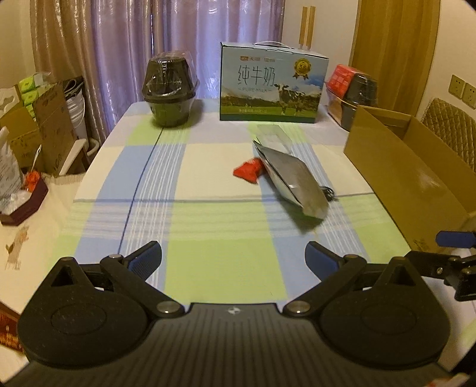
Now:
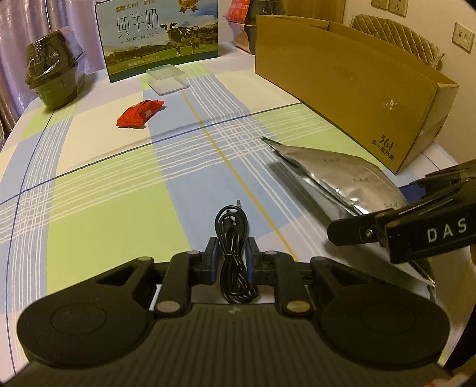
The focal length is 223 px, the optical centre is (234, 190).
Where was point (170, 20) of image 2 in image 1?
[283, 82]
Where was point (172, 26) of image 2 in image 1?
[284, 87]
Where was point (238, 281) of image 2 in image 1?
hidden
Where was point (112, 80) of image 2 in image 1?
[221, 118]
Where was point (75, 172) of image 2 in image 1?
[194, 204]
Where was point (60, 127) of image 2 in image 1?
[173, 150]
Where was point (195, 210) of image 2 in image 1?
[290, 265]
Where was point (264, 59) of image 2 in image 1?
[354, 145]
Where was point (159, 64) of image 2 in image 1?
[266, 119]
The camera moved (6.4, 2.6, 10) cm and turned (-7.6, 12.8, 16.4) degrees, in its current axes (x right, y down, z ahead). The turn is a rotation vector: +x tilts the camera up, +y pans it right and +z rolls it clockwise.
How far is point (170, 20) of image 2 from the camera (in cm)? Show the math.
In image 1: (283, 82)
Lens distortion: too large to triangulate
Estimated depth ≈ 36.5 cm
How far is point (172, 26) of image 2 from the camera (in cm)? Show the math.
In image 1: (284, 87)
Lens distortion: too large to triangulate
Estimated depth ≈ 37.7 cm
